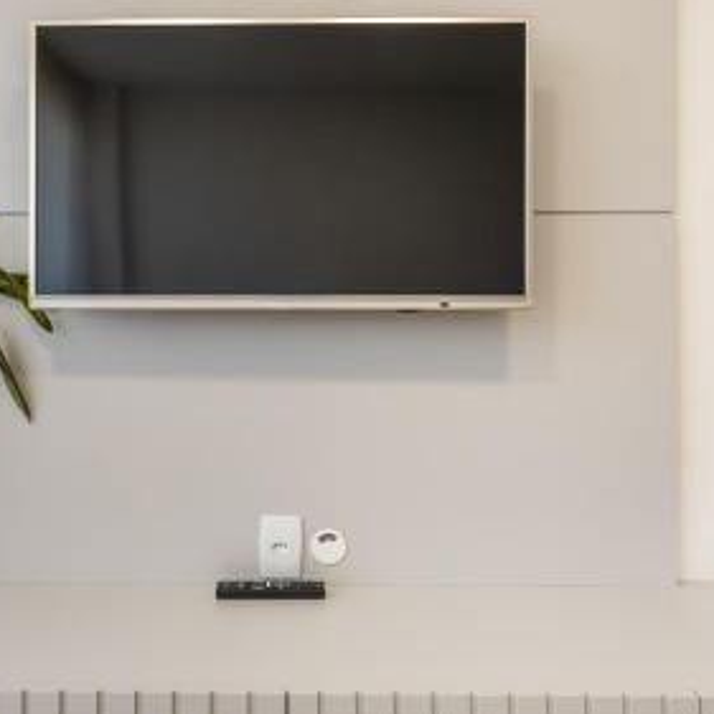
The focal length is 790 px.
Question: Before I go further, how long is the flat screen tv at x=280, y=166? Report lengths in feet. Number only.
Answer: 2.9

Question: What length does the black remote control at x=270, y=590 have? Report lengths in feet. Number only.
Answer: 0.6

